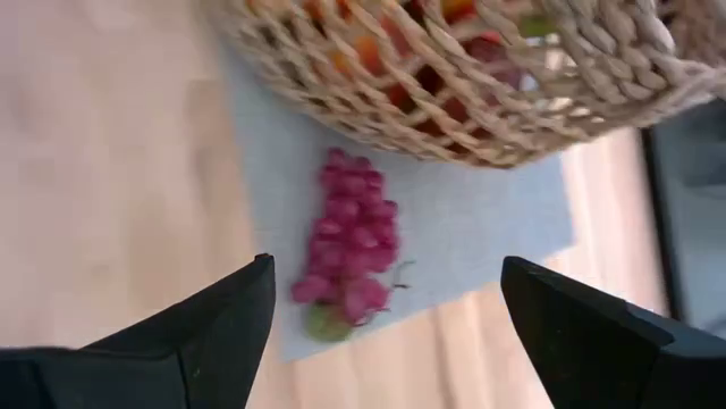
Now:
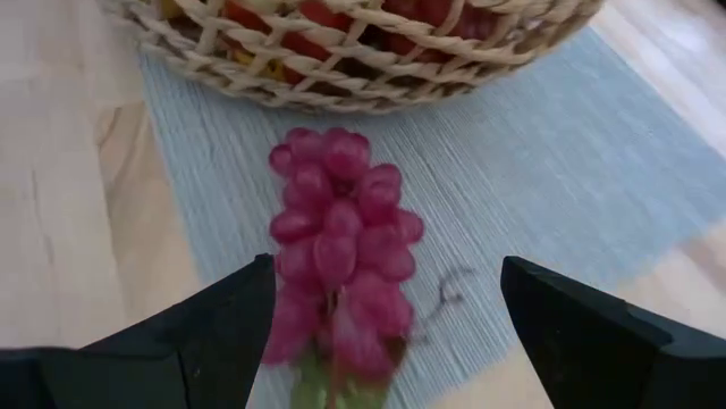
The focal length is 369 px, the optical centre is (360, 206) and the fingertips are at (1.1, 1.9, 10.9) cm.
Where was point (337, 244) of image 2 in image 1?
[352, 245]
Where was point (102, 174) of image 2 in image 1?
[190, 141]
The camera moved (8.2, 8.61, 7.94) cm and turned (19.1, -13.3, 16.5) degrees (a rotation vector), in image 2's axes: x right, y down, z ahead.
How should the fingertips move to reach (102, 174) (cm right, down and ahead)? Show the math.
Match in image 1: (190, 141)
Lens distortion: small
Without the rotation = (190, 141) rotated by (-19.1, 13.3, -16.5) degrees = (290, 301)
Disparity in x = 290 - 102 = 188 px
Pixels from centre = 290 - 360 = -70 px
Depth = (focal length * move right - pixels from centre * move ahead) / disparity = (369 * 8.2 - (-70) * 7.94) / 188 = (3025.8 - (-555.8)) / 188 = 3581.6 / 188 = 19.1 cm
Right of the camera ~ -13.5 cm
Down from the camera ~ -1.7 cm
From the fingertips = (right, down, depth) - fingertips = (-13.5, -1.7, 19.1) - (1.1, 1.9, 10.9) = (-14.6, -3.6, 8.2) cm
Between the fingers? no
